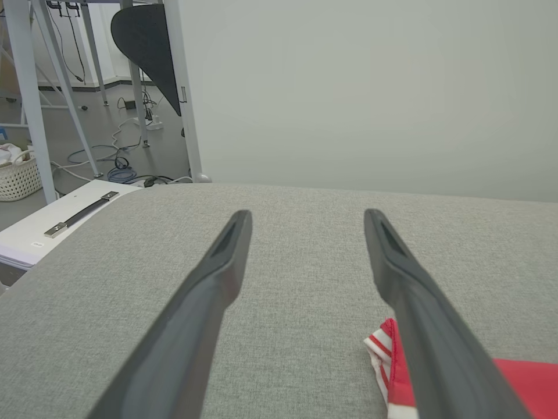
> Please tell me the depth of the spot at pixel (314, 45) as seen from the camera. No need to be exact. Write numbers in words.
Fifty-three centimetres
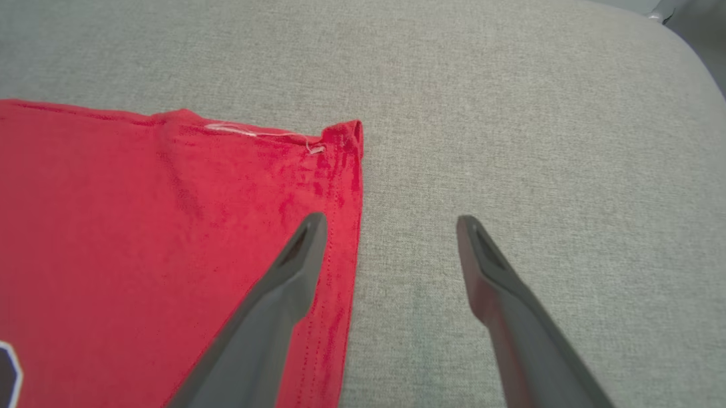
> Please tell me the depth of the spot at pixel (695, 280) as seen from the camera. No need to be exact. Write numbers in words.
Seventeen centimetres
